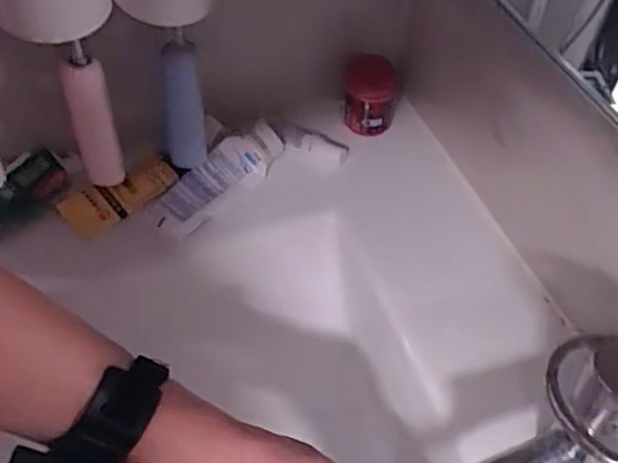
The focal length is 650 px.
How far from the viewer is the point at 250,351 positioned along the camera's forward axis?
59.7cm

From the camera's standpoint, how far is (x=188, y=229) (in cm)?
57.1

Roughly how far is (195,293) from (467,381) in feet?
0.800

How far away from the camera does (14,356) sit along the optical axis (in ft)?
1.192

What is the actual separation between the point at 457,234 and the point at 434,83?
0.573 ft

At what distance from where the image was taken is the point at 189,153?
55.8 centimetres

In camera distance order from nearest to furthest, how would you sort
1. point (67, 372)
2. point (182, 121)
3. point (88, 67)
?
point (67, 372), point (88, 67), point (182, 121)

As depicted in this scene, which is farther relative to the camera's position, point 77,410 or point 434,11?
point 434,11

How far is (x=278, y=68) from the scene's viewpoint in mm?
652

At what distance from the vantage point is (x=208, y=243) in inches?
22.53

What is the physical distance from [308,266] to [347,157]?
12.3 cm

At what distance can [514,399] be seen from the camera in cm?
49.4

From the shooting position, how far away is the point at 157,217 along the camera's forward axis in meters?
0.581

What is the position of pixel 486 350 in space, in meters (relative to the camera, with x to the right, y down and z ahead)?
(0.141, 0.095, 0.519)

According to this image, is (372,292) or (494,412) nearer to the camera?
(494,412)

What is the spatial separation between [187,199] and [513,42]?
0.335m

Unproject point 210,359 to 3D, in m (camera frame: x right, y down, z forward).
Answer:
(-0.089, 0.116, 0.596)

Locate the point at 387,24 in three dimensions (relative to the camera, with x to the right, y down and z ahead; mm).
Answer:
(75, -198, 612)

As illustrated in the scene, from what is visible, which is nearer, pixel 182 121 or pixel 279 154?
pixel 182 121

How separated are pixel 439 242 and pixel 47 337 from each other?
34.2 cm

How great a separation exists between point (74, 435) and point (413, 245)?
0.325 m

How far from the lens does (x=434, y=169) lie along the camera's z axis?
62.8cm

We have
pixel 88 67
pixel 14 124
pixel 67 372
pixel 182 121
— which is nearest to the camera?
pixel 67 372
